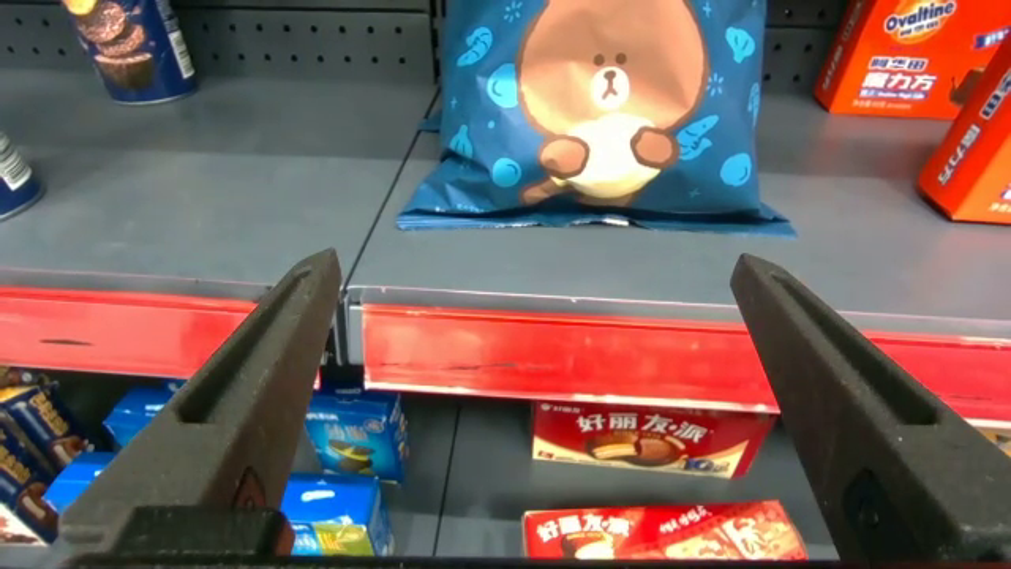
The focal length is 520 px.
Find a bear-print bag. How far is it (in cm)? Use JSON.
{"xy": [602, 89], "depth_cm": 23.6}
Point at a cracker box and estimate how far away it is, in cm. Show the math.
Pixel: (689, 441)
Edges: (534, 433), (758, 446)
Apparent span = √((758 − 534)² + (446 − 433)²) = 224 px
True span ≈ 24.3 cm
Depth = focal length × true span ÷ apparent span = 520 × 24.3 ÷ 224 = 56.4 cm
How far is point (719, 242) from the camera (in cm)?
27.4
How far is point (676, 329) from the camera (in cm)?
22.4
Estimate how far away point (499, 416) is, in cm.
64.6
